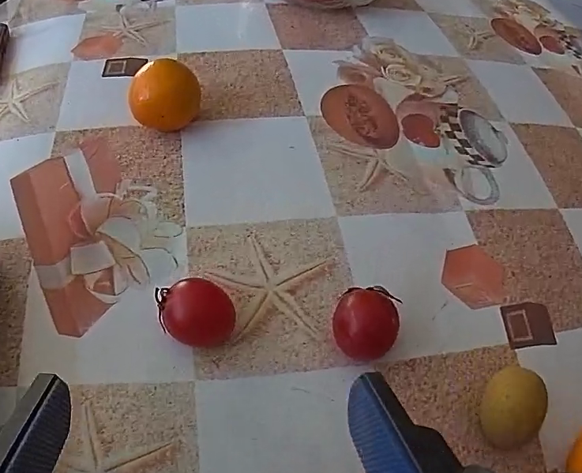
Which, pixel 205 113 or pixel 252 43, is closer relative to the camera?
pixel 205 113

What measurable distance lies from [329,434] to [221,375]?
4.2 cm

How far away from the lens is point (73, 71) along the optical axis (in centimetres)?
24.8

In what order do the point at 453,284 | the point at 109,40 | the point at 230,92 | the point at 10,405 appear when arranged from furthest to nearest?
the point at 109,40, the point at 230,92, the point at 453,284, the point at 10,405

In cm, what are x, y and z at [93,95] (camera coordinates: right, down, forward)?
(-10.3, -7.6, 23.6)

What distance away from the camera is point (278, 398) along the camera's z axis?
0.15 m

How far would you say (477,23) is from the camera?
1.119 feet

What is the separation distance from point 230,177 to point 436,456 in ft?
0.51

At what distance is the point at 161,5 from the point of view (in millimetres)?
303

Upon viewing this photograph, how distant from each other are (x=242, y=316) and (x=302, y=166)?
8.0cm

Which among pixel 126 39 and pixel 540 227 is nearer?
pixel 540 227

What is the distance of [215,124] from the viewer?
231mm

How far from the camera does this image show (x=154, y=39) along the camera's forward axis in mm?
274

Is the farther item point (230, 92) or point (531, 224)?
point (230, 92)

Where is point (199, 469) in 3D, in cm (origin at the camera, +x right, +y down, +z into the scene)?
(-2.7, 7.3, 13.8)

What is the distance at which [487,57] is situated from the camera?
30.9 cm

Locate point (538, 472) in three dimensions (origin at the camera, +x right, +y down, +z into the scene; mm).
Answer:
(96, 84, 149)

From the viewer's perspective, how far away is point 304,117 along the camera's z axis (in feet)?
0.79

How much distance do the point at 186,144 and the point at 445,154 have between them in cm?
12.9

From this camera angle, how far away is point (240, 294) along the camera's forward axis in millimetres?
177

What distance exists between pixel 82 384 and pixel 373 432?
0.327 ft

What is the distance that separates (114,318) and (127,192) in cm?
6.1

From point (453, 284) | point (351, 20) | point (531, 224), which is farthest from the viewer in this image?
point (351, 20)
